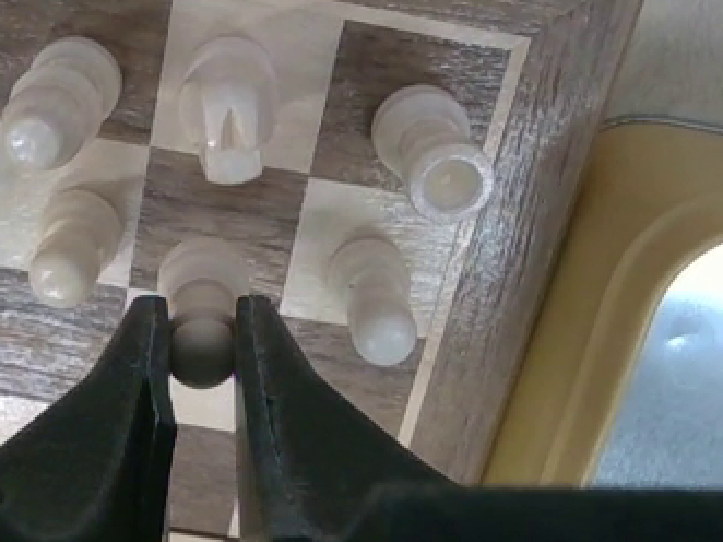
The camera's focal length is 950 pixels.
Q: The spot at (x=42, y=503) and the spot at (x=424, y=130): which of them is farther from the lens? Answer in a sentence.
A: Of the spot at (x=42, y=503) and the spot at (x=424, y=130), the more remote from the camera is the spot at (x=424, y=130).
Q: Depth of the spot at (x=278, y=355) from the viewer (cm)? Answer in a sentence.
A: From the lens, the spot at (x=278, y=355) is about 11.5 centimeters away.
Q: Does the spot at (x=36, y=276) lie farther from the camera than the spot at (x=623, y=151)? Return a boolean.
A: False
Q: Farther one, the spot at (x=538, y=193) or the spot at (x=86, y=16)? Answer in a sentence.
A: Of the pair the spot at (x=538, y=193) and the spot at (x=86, y=16), the one farther out is the spot at (x=538, y=193).
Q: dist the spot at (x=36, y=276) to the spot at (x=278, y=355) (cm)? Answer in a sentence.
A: Measured point to point, the spot at (x=36, y=276) and the spot at (x=278, y=355) are 6.0 centimeters apart.
